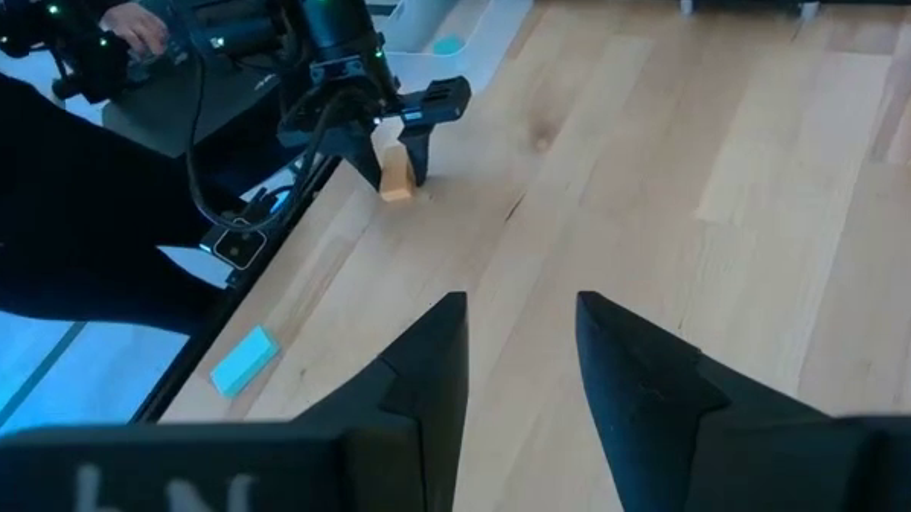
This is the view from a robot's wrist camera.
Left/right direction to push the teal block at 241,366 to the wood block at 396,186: right.
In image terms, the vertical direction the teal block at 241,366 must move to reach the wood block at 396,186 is up.
